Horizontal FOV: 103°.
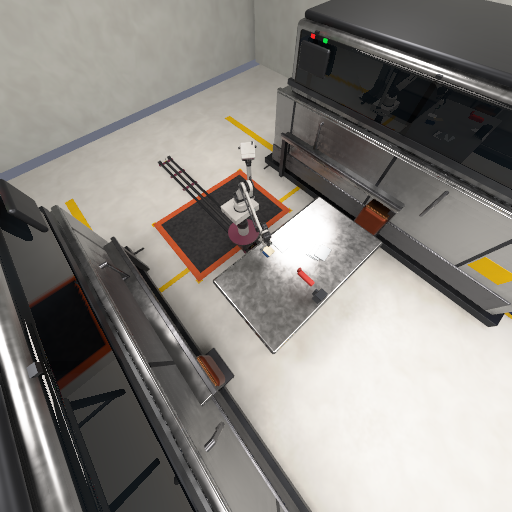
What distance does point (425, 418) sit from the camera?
86.70 inches

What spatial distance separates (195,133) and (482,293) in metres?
5.629

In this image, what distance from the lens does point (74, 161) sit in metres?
4.223

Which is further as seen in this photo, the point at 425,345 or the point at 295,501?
the point at 425,345

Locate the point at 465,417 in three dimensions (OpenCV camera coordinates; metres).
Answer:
(2.296, 1.770, 2.197)

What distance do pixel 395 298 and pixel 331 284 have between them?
1.435 meters

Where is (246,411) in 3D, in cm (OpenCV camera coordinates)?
(-10.8, 176.3, 227.2)

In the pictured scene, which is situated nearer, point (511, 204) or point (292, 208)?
point (511, 204)

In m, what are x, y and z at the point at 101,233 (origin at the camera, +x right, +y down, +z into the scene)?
(-2.619, -0.381, 3.398)

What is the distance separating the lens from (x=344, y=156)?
2.728 meters

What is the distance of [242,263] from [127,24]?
5.492 meters

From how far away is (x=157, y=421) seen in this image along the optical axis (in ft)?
3.775

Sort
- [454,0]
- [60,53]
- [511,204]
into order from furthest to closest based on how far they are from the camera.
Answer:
1. [60,53]
2. [454,0]
3. [511,204]

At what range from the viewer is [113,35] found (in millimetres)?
3905

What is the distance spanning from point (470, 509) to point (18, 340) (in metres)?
3.806

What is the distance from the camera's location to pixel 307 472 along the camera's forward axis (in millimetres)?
2038

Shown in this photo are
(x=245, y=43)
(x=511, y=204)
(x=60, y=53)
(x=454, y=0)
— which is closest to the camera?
(x=511, y=204)

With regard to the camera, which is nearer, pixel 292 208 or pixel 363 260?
pixel 363 260

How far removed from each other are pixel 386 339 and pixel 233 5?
25.557 ft

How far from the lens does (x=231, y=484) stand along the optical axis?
1246 mm

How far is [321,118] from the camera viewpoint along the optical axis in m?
2.643

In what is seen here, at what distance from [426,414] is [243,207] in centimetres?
310.0

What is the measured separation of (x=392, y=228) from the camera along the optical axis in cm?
281.5
